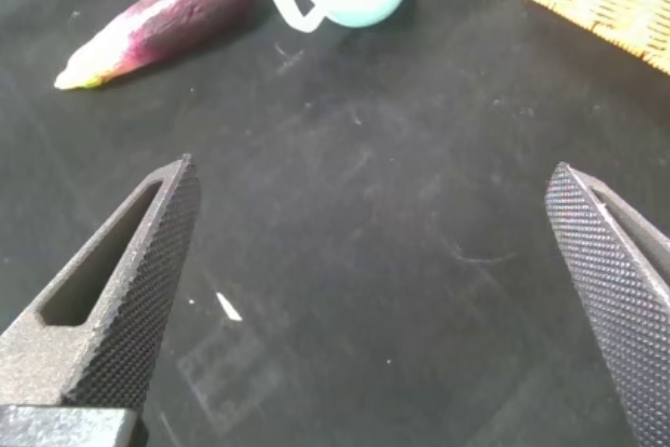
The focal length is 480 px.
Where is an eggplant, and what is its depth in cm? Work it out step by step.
Location: (200, 3)
Opposite edges: (137, 1), (165, 57)
Apparent size = √((165 - 137)² + (57 - 1)²) = 63 px
True size ≈ 4.3 cm
Distance from the camera = focal length × true size / apparent size = 480 × 4.3 / 63 = 32.8 cm
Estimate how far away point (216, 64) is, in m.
0.346
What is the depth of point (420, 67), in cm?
30.2
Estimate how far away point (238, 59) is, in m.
0.342
